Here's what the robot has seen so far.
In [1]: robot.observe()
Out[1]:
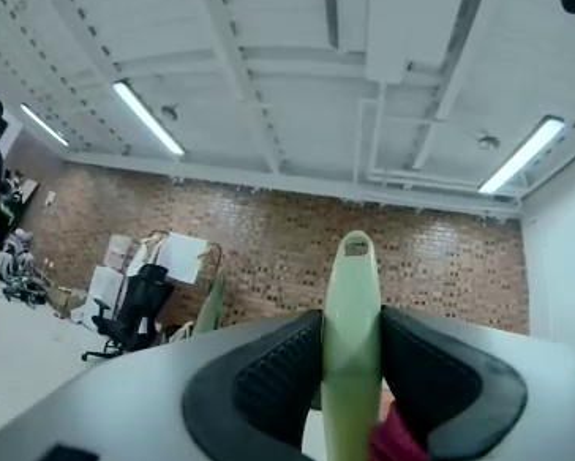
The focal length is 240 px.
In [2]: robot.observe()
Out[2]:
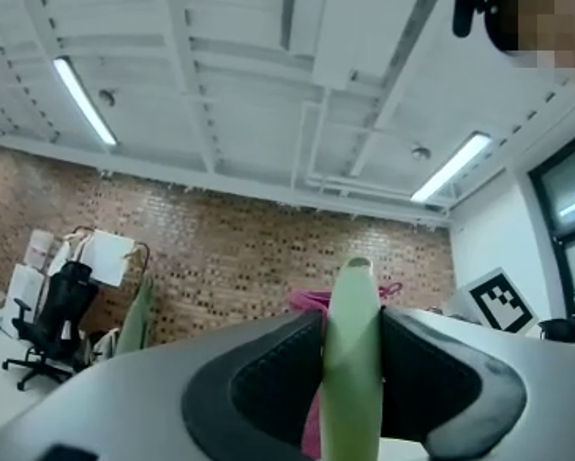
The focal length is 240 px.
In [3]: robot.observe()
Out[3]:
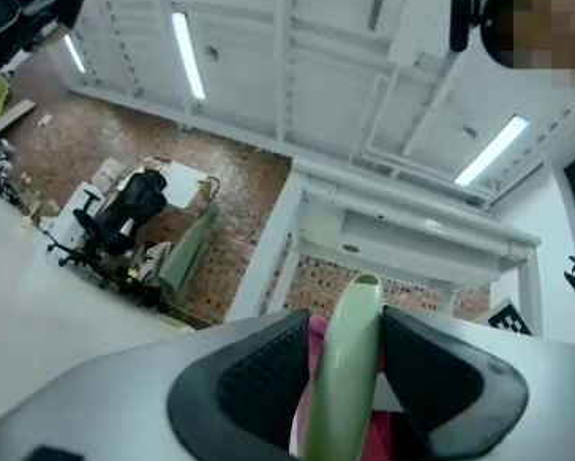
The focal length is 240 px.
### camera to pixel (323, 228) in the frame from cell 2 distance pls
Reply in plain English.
About 3.02 meters from the camera.

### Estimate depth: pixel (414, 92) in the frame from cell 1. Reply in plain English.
Roughly 1.63 meters from the viewpoint.

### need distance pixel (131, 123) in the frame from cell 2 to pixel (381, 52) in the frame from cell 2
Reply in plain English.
Just about 3.09 meters.

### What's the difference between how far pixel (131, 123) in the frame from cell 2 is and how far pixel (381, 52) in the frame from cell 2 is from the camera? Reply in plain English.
Roughly 1.62 meters.

